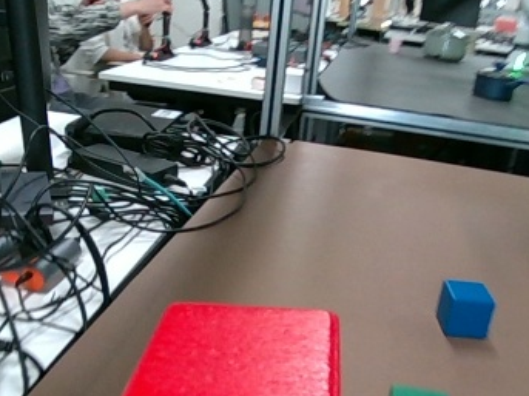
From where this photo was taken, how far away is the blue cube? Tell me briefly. 67.4 centimeters.
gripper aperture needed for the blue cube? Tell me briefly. The blue cube: about 5.9 centimeters.
